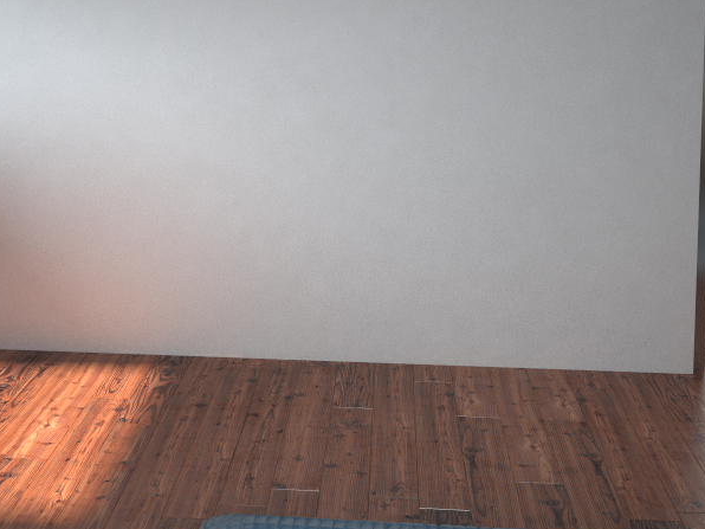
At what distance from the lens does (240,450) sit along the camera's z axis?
321 cm

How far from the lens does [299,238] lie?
12.4 ft

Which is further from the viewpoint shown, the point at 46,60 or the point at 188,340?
the point at 188,340

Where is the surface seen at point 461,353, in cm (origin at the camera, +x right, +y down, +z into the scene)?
(39, 31, 386)

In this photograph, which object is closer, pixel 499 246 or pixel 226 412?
pixel 226 412

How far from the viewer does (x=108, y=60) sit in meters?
3.62

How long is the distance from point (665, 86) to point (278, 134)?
1344 millimetres

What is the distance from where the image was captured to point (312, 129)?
12.0ft

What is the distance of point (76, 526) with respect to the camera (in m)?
2.78

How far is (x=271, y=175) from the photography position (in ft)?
12.2

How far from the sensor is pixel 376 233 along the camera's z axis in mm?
3757

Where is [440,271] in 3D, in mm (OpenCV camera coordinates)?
(312, 19, 3786)

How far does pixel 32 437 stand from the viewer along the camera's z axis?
3250 mm

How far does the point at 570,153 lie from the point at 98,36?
173 centimetres

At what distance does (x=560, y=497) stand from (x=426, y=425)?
537mm

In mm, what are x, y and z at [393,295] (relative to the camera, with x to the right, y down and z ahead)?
(144, 104, 3818)

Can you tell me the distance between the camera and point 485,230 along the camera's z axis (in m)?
3.74

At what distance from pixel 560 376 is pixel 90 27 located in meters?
2.07

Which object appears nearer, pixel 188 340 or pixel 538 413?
pixel 538 413

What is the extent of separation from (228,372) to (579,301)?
4.14 ft

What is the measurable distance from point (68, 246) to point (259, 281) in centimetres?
73
